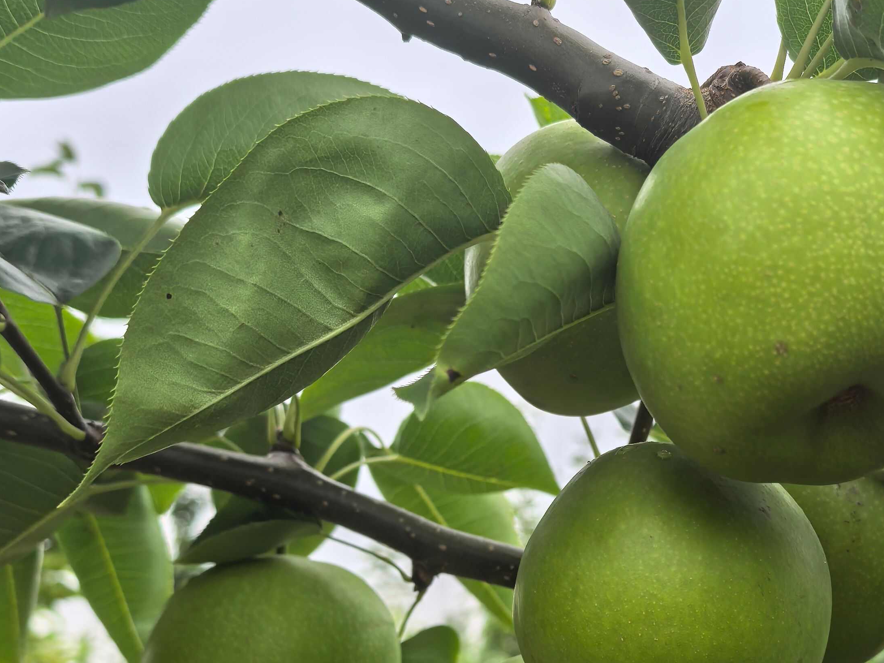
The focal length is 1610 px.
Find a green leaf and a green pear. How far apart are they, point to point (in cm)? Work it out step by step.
Green leaf: pixel (311, 226), depth: about 33.1 cm
Green pear: pixel (821, 279), depth: about 31.6 cm
Offset across the image: about 10.4 cm
Depth offset = 33.1 - 31.6 = 1.5 cm
Total distance = sqrt(offset across the image^2 + depth offset^2) = sqrt(10.4^2 + 1.5^2) = 10.5 cm
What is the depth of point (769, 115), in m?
0.325
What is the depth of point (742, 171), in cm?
32.1
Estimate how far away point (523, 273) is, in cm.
31.6
